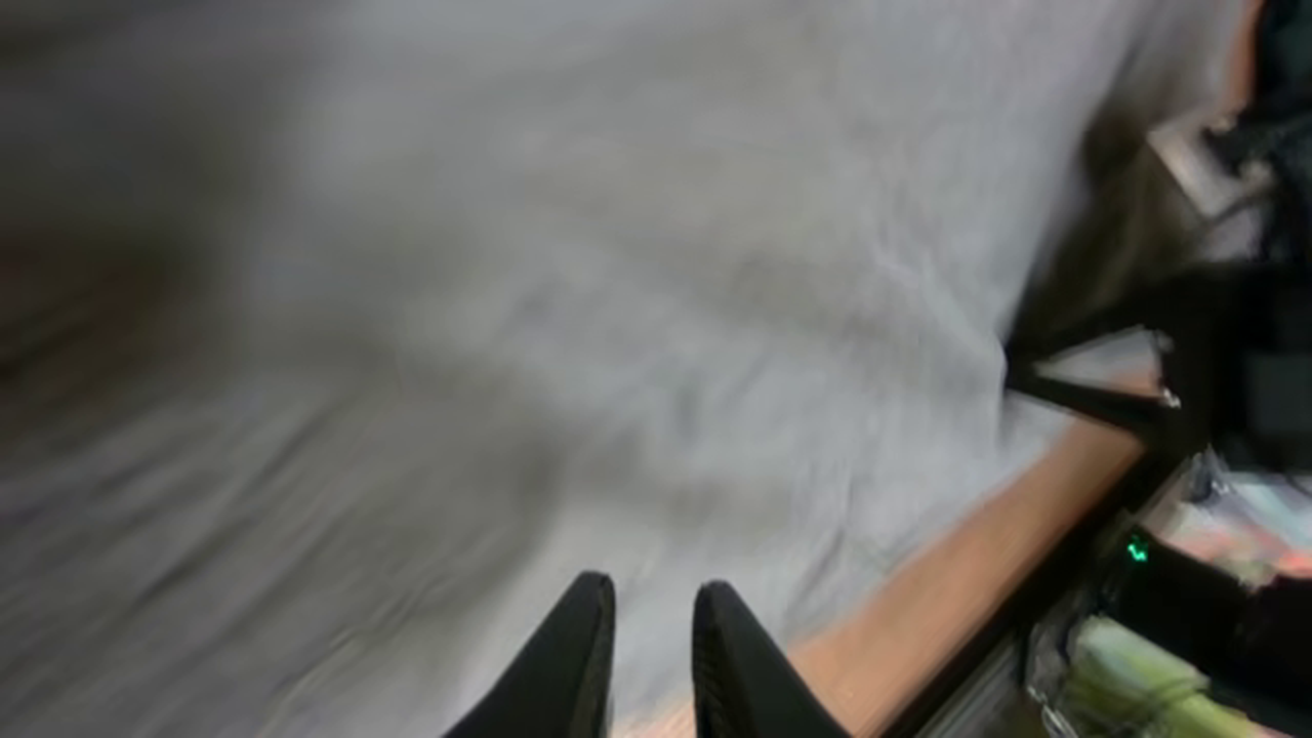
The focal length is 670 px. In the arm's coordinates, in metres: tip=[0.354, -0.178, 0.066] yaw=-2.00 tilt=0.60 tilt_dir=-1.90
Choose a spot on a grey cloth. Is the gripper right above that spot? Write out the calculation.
Grey cloth: pixel (513, 288)
Where the gripper would land: (465, 405)
Offset right in the image ≈ 0.014 m
Offset up in the image ≈ 0.025 m
Image right, in the arm's axes = (cos(yaw), sin(yaw)) = (cos(-2.00), sin(-2.00)) = (-0.416, -0.909)
Image up, in the arm's axes = (-sin(yaw), cos(yaw)) = (0.909, -0.416)
Move = offset right * image right + offset up * image up = 0.014 * (-0.416, -0.909) + 0.025 * (0.909, -0.416) = (0.017, -0.023) m
Target = tip + move = (0.354, -0.178) + (0.017, -0.023) = (0.371, -0.201) m
Length of the move = sqrt(0.017^2 + (-0.023)^2) = 0.029 m
Lined up (within 0.02 m)? 0.029 >= 0.02, so no
